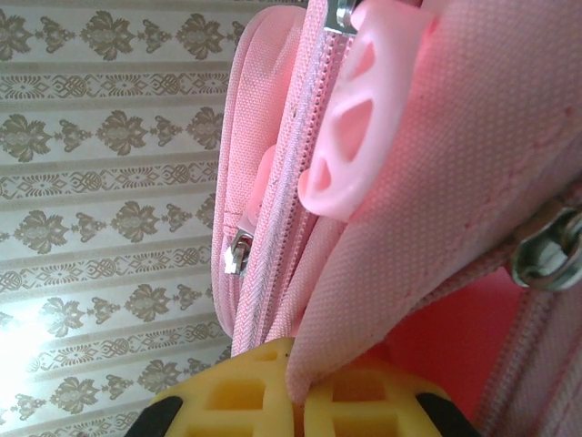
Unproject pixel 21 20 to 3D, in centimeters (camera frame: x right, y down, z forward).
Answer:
(-38.0, -27.6, 49.2)

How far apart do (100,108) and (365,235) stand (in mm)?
587

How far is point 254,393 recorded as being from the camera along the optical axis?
0.232 ft

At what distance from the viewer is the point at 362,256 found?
6.4 centimetres

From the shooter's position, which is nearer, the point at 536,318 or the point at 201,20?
the point at 536,318

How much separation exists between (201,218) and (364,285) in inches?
22.19

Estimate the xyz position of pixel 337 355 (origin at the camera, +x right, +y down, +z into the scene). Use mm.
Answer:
(8, 26, 67)

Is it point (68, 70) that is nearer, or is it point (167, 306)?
point (68, 70)

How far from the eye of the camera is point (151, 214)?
22.77 inches

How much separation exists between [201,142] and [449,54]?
56.2cm

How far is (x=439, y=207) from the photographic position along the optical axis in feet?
0.197

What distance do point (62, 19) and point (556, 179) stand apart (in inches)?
25.42

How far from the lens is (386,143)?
0.207 ft

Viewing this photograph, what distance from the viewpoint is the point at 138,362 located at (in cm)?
61.0

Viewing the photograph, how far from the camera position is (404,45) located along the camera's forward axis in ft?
0.203

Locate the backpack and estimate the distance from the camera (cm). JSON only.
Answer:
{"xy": [436, 228], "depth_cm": 6.1}

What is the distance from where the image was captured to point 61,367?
576 mm

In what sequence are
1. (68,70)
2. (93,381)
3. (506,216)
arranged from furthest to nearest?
(93,381), (68,70), (506,216)
